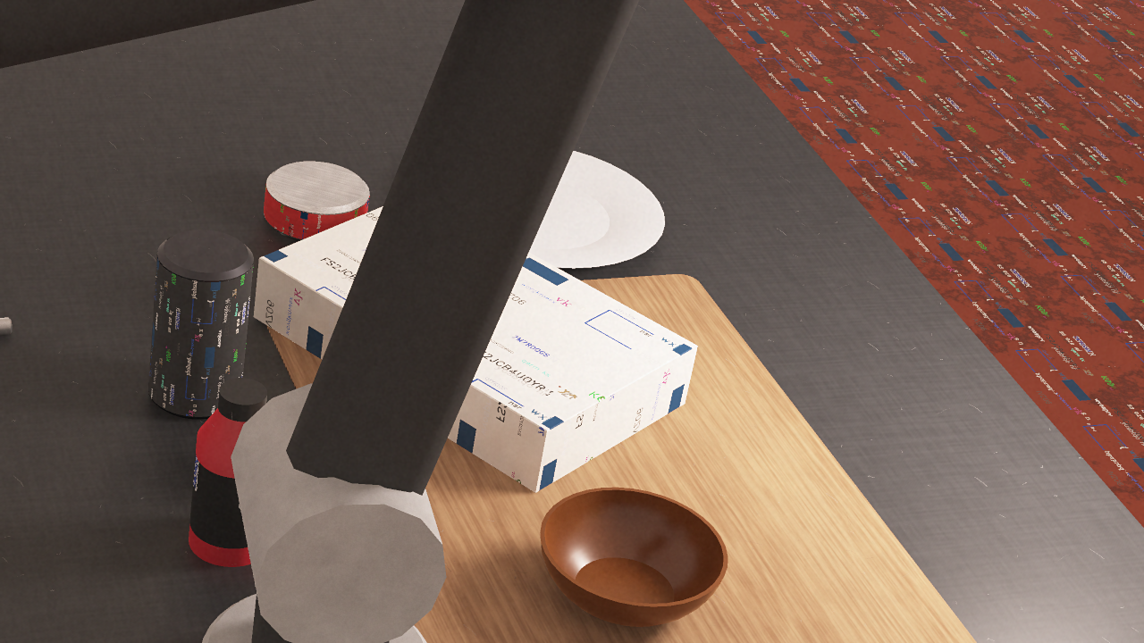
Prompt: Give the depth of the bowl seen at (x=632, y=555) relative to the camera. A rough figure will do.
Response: roughly 1.5 metres

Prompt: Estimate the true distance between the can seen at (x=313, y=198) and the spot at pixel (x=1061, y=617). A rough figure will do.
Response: roughly 0.7 metres

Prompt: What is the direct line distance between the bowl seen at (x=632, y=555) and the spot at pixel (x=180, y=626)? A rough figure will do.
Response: roughly 0.3 metres

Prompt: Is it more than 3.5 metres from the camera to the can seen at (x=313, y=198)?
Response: nope

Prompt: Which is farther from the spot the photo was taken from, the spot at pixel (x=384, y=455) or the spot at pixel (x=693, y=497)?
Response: the spot at pixel (x=693, y=497)

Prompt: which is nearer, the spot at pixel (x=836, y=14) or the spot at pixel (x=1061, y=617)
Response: the spot at pixel (x=1061, y=617)

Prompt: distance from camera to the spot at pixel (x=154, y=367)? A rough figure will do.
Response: roughly 1.5 metres

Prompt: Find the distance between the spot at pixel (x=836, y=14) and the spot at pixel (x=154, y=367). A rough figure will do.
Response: roughly 3.0 metres

